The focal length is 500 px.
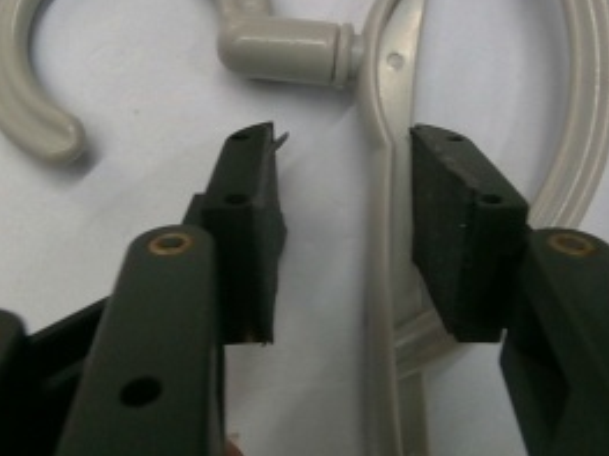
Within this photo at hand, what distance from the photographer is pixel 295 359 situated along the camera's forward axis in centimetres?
10.5

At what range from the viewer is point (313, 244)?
0.108 m

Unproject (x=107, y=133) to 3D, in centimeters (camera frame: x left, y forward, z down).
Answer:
(4.3, 11.0, -2.1)

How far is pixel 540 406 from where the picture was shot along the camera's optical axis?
66 millimetres

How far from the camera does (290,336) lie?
0.106m

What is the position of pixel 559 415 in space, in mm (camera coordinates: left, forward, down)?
(-32, 63, 24)

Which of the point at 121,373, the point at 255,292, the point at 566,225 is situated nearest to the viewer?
the point at 121,373

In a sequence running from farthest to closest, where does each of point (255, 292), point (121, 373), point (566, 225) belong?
point (566, 225), point (255, 292), point (121, 373)

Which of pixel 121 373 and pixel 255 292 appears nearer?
pixel 121 373

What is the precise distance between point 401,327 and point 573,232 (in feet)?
0.131

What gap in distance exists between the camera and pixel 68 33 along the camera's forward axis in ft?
0.369

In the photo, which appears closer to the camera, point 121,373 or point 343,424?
point 121,373

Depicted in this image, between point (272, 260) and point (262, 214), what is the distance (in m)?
0.010

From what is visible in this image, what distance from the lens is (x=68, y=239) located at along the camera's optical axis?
0.107m

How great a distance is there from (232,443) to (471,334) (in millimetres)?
54

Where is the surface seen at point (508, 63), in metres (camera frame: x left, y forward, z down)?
(-0.048, 0.115, -0.038)

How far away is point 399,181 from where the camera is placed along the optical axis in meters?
0.099

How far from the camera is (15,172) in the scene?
0.354ft

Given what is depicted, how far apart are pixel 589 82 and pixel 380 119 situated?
1.83 inches

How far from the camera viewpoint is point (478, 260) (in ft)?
0.238

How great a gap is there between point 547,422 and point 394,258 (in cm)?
4.4

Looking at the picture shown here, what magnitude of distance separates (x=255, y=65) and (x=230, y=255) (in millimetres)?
49
